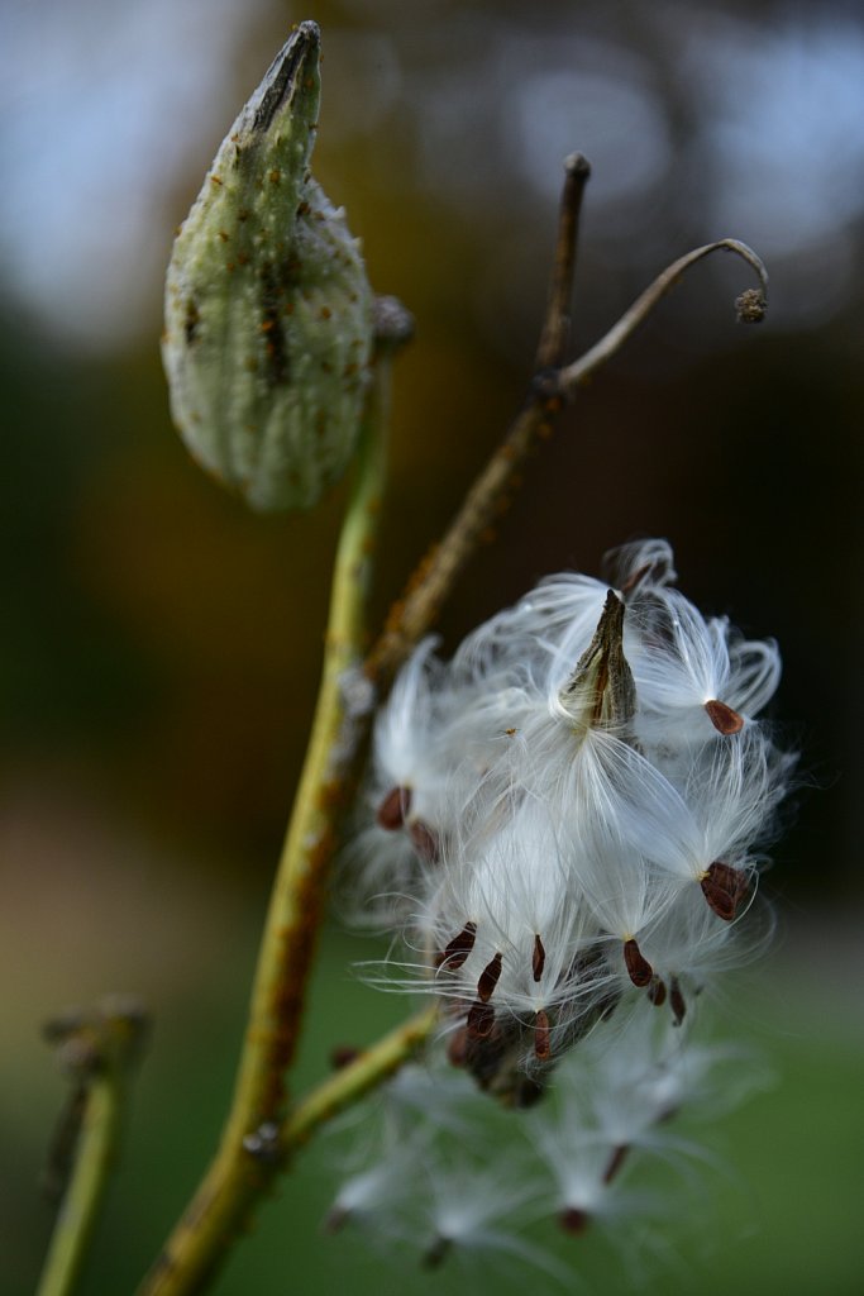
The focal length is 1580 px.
From where the picture was taken, pixel 524,857 is about 277 mm away.
From where the picture was taken, pixel 677,946 is about 284 mm away.
From where the picture was taken, the unopened milkweed pod at 267,303 is about 281 mm away.
From where the picture was taken, pixel 220,317 is about 284 mm away.
From where the picture was taken, pixel 753,805 is about 284 mm away.
The estimated distance from the unopened milkweed pod at 267,303 to pixel 220,317 is 10 mm.
In the real scene, pixel 753,805 and pixel 677,946 are separated by 29 mm, point to point.
